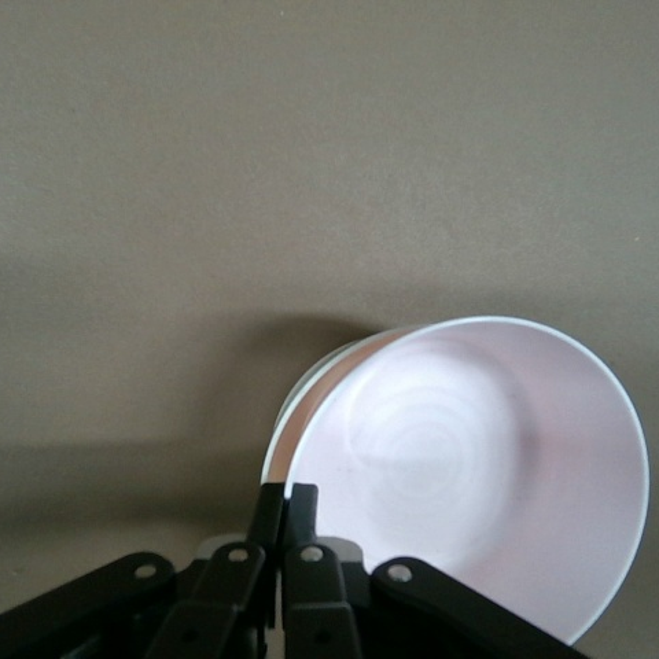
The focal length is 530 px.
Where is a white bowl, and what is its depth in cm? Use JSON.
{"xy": [474, 446], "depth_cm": 20.8}
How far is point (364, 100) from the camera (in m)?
0.210
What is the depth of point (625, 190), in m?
0.244
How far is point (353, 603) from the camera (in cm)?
10.9
